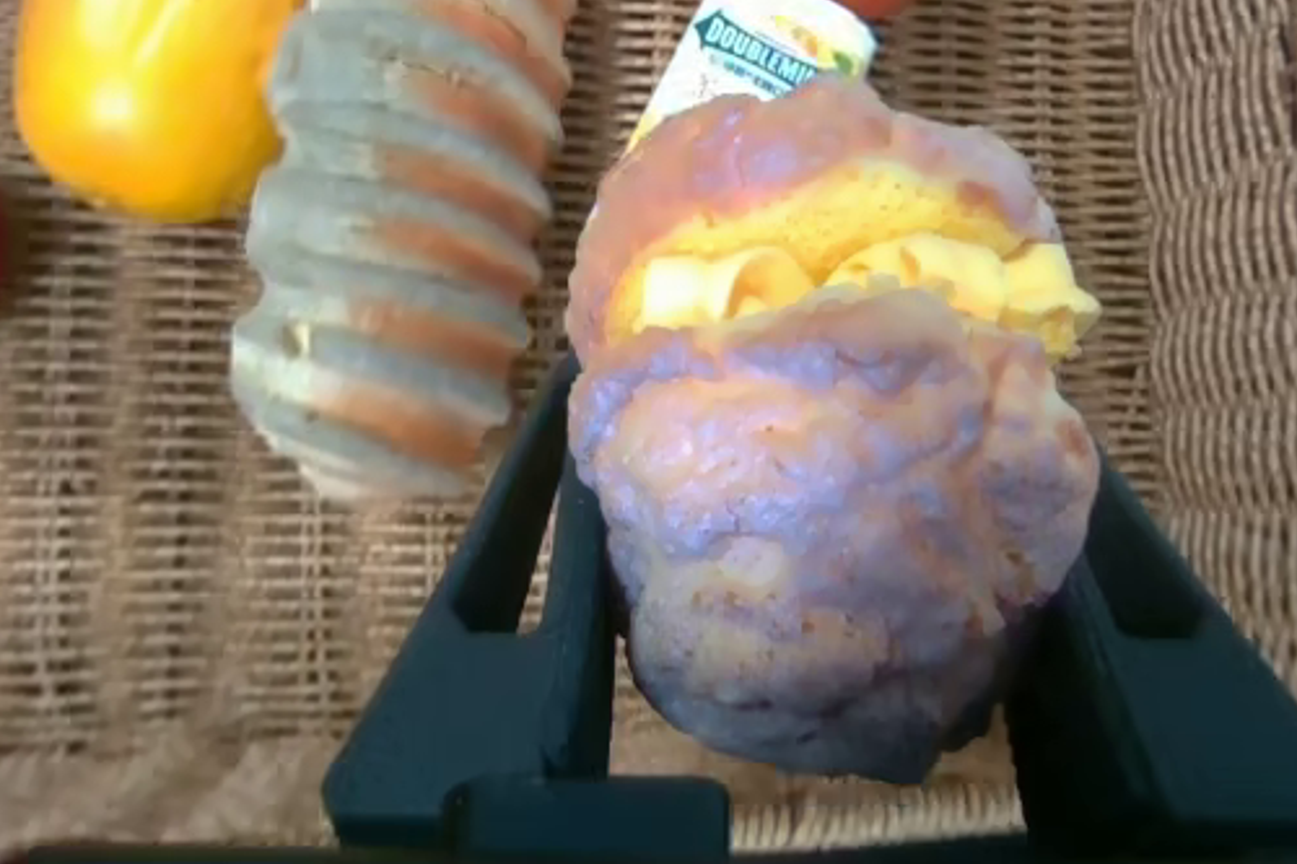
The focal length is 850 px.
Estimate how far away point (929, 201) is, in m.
0.09
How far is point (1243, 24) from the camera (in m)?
0.22
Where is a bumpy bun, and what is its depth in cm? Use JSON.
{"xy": [833, 452], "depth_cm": 7.4}
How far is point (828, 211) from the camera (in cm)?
8.6
